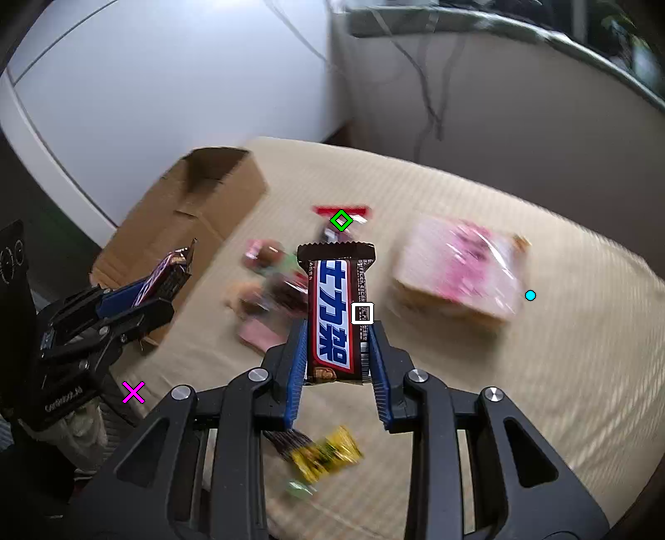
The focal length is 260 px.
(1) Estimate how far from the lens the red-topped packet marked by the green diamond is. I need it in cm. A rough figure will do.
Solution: 23 cm
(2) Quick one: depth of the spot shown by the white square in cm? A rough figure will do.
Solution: 11 cm
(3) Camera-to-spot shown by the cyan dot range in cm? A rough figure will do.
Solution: 17 cm
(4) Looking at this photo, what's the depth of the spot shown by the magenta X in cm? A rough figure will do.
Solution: 20 cm
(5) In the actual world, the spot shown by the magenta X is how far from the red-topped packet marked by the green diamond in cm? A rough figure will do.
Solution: 30 cm
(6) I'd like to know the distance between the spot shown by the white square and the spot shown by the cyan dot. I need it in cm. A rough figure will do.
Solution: 17 cm
